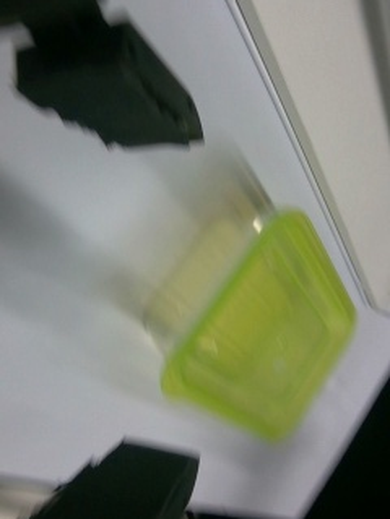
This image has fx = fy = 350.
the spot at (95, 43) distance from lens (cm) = 6
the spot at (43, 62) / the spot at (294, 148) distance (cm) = 20
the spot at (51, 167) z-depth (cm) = 15
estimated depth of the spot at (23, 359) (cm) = 16
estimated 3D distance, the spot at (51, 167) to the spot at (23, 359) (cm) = 9
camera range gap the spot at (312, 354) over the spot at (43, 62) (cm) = 20
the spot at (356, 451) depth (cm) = 53
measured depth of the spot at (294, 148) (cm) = 24
